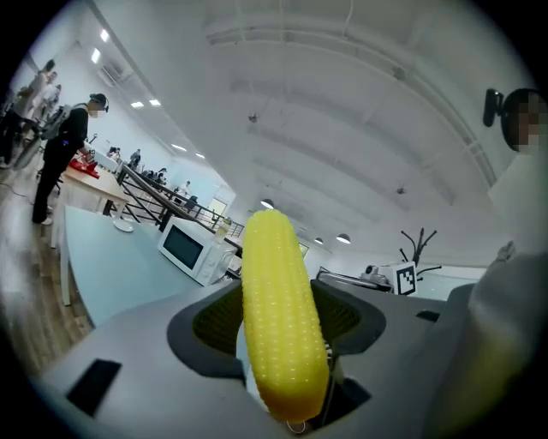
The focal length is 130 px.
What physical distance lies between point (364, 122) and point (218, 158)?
3644mm

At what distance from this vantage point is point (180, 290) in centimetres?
49.4

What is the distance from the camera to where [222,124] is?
2659 mm

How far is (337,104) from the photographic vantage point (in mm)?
1688

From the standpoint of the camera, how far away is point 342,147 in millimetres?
2540

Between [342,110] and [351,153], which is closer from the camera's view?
[342,110]

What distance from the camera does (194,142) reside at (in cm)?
235.4

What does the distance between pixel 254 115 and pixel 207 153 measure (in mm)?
1720

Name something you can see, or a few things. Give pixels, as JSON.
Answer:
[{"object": "corn cob", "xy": [278, 318]}]

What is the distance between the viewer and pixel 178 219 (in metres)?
0.703

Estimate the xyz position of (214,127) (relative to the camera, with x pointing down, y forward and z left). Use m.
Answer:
(-2.160, 2.525, 1.429)

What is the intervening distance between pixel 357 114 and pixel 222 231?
2.741 metres

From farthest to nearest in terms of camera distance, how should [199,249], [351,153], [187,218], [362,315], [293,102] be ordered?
[351,153]
[293,102]
[187,218]
[199,249]
[362,315]

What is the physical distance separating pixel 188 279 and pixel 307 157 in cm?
370.8

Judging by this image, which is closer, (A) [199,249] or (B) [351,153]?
(A) [199,249]

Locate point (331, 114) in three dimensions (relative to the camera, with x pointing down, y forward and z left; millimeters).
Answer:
(-1961, 1931, -1068)

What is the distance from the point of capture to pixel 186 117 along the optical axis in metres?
1.731

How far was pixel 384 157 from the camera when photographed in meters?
2.056
